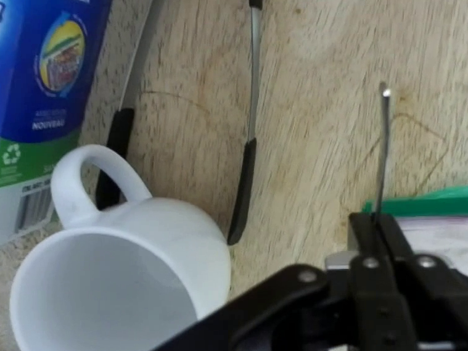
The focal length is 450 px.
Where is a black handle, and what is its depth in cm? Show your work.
Pixel: (250, 150)
Endpoints: (234, 244), (254, 139)
Span in the image = √((254 - 234)² + (244 - 139)²) = 107 px
Real span ≈ 7.0 cm
Depth = focal length · real span / span in the image = 450 · 7.0 / 107 = 29.4 cm
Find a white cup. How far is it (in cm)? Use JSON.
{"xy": [124, 277], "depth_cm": 28.6}
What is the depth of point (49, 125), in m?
0.27
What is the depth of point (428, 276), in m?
0.12
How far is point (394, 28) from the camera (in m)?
0.28
